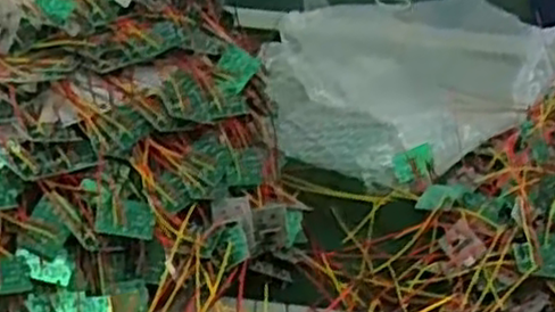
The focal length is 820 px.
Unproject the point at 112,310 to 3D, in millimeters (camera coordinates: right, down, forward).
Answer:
(-107, 100, 539)

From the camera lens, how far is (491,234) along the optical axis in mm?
604

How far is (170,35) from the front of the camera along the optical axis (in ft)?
1.888

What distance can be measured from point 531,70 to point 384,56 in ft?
0.488

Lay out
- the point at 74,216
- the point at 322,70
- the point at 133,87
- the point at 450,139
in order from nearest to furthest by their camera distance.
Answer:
1. the point at 74,216
2. the point at 133,87
3. the point at 450,139
4. the point at 322,70

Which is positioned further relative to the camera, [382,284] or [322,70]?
[322,70]

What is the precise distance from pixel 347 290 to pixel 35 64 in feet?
0.858

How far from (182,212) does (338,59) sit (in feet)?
1.142

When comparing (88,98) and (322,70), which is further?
(322,70)

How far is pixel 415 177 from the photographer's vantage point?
2.263 feet

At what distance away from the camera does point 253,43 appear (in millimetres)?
817

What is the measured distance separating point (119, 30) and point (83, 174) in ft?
0.371

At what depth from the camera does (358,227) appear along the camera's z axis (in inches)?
26.00

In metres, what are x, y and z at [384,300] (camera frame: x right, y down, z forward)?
(0.077, 0.103, 0.582)

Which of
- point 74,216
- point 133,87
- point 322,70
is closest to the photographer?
point 74,216

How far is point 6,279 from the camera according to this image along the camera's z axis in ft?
1.637

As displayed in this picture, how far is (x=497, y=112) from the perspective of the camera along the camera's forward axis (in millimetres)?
728

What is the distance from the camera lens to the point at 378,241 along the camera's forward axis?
64.7cm

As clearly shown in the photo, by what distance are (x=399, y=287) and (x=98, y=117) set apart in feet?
0.790

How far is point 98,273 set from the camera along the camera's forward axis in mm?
544

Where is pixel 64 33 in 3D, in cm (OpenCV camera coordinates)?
(-14.6, -8.4, 57.9)

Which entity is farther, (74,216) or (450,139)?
(450,139)

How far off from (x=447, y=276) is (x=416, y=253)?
0.047 m
